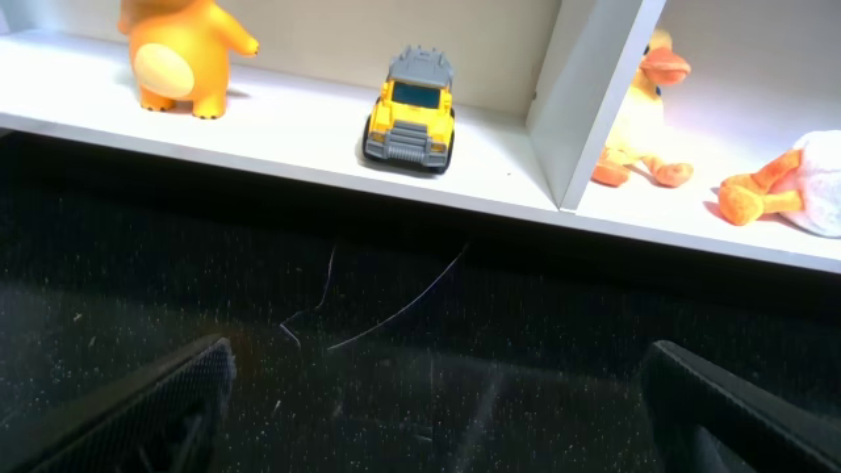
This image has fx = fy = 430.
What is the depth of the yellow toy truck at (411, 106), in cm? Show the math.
Physical size ≈ 5.4 cm
Edge pixels: (377, 100), (454, 115)
Size in pixels = √((454 − 377)² + (115 − 100)²) = 78 px
Distance = focal length × physical size ÷ size in pixels = 430 × 5.4 ÷ 78 = 29.8 cm
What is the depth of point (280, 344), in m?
0.281
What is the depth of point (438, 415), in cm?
25.7
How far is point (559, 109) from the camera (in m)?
0.338
